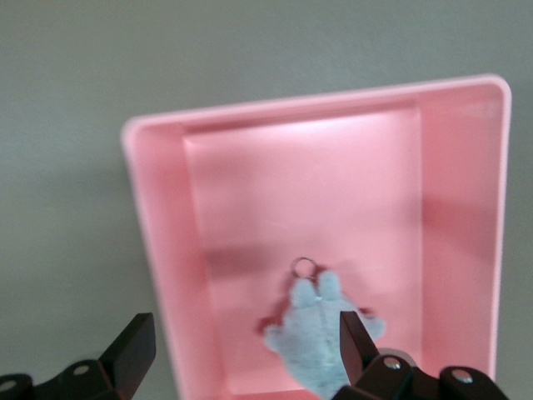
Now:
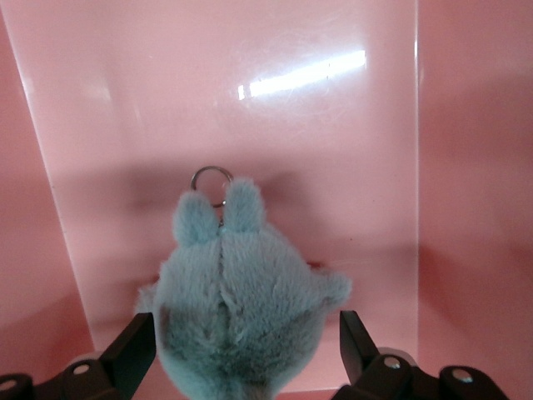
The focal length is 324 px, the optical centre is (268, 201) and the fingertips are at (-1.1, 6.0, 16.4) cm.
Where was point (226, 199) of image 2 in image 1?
[320, 281]
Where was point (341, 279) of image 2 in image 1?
[379, 322]
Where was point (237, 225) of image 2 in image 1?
[328, 297]
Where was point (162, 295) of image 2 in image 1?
[290, 335]
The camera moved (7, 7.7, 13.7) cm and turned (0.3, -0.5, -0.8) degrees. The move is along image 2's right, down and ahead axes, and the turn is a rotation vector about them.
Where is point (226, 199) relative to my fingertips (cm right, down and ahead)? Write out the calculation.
In image 1: (320, 281)
Lens distortion: small
With the camera's turn undone = (320, 281) rotated by (-0.3, 0.5, 0.8) degrees = (322, 284)
Disparity in x = 322 − 226 = 96 px
Pixels from centre = 322 − 268 = 54 px
Depth = (focal length × move right − pixels from centre × move ahead) ÷ disparity = (324 × 7 − 54 × 13.7) ÷ 96 = (2268 − 739.8) ÷ 96 = 1528.2 ÷ 96 = 15.9 cm
Right of the camera = (x − centre x) × depth ÷ focal length = (226 − 268) × 15.9 ÷ 324 = -2.1 cm
Down from the camera = (y − centre y) × depth ÷ focal length = (199 − 201) × 15.9 ÷ 324 = -0.1 cm
From the fingertips = (right, down, depth) − fingertips = (-2.1, -0.1, 15.9) − (-1.1, 6.0, 16.4) = (-1.0, -6.1, -0.5) cm
If I closed now, would that point be between the fingertips? no
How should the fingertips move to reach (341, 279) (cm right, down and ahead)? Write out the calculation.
In image 1: (379, 322)
Lens distortion: small
With the camera's turn undone = (379, 322) rotated by (-0.3, 0.5, 0.8) degrees = (381, 326)
Disparity in y = 326 − 279 = 47 px
Pixels from centre = 326 − 201 = 125 px
Depth = (focal length × move down − pixels from centre × move ahead) ÷ disparity = (324 × 7.7 − 125 × 13.7) ÷ 47 = (2494.8 − 1712.5) ÷ 47 = 782.3 ÷ 47 = 16.6 cm
Right of the camera = (x − centre x) × depth ÷ focal length = (341 − 268) × 16.6 ÷ 324 = 3.7 cm
Down from the camera = (y − centre y) × depth ÷ focal length = (279 − 201) × 16.6 ÷ 324 = 4.0 cm
From the fingertips = (right, down, depth) − fingertips = (3.7, 4.0, 16.6) − (-1.1, 6.0, 16.4) = (4.8, -2.0, 0.2) cm
If I closed now, would that point be between the fingertips? no
